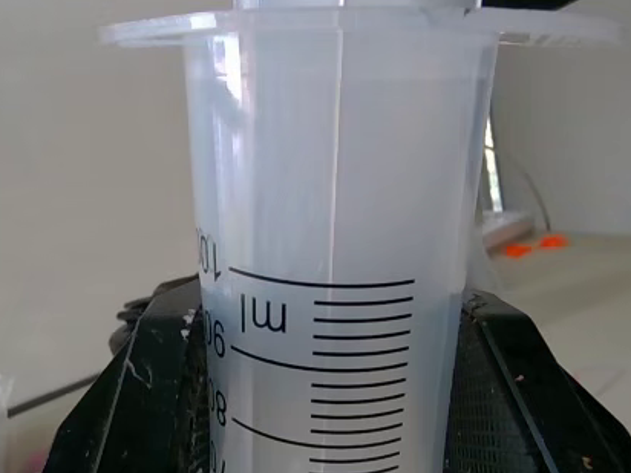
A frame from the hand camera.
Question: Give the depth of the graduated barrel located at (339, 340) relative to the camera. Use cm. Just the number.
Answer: 7.3

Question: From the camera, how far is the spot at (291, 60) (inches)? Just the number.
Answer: 2.6

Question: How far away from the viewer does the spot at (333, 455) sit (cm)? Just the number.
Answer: 7.8

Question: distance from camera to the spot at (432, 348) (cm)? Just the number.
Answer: 7.8

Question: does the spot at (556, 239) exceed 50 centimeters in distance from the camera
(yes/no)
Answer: yes

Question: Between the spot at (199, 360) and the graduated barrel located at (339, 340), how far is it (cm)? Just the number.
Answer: 2.0

